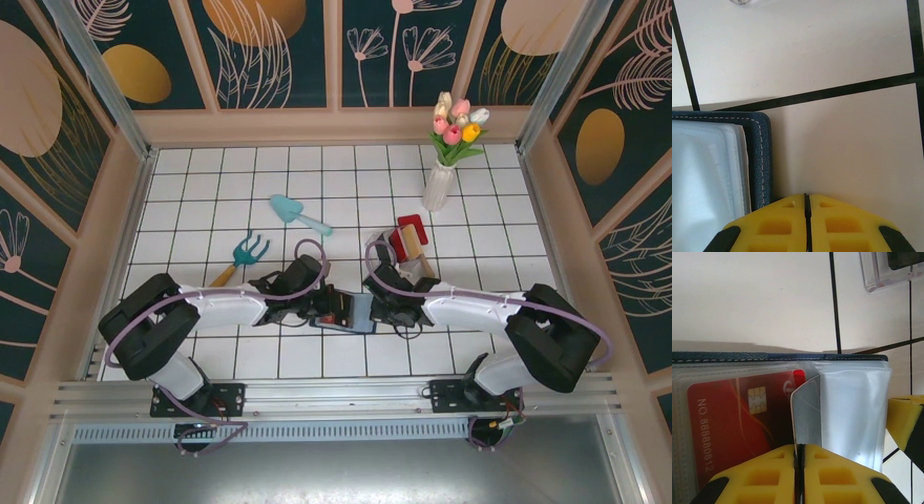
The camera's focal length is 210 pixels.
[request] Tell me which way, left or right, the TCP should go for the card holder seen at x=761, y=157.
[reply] The answer is left.
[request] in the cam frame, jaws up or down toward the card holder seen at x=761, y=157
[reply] Go up.
